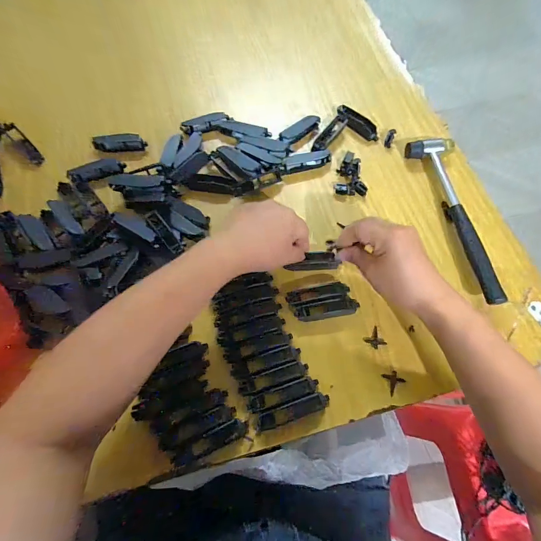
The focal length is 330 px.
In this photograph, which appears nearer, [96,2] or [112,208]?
[112,208]

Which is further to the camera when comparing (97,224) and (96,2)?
(96,2)

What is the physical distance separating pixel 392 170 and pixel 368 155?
4.0 cm

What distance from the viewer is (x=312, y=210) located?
1.437ft

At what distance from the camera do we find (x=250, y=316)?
371mm

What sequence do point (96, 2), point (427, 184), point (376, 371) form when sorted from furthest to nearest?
1. point (96, 2)
2. point (427, 184)
3. point (376, 371)

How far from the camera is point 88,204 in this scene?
42.2 centimetres

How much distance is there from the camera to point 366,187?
0.45m

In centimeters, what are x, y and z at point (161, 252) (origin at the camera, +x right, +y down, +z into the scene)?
(-12.6, -2.1, 37.9)

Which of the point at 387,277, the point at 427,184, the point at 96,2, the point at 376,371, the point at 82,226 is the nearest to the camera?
the point at 387,277

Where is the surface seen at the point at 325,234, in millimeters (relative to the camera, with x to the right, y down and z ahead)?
(70, -45, 417)

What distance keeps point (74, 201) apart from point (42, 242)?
6.8 centimetres

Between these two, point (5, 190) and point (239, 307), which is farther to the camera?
point (5, 190)

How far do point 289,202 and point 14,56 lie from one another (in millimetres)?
447

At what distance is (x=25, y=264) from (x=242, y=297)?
251 mm

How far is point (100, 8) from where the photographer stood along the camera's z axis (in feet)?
1.79

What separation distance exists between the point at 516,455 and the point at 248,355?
25.0 centimetres

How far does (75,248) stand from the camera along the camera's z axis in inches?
15.39

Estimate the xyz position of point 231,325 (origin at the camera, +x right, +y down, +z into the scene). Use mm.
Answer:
(-43, 61, 366)

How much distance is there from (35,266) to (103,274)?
7.7cm

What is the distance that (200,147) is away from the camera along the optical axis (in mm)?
466

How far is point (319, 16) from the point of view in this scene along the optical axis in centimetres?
59.4

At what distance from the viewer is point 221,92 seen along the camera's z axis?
0.52 m
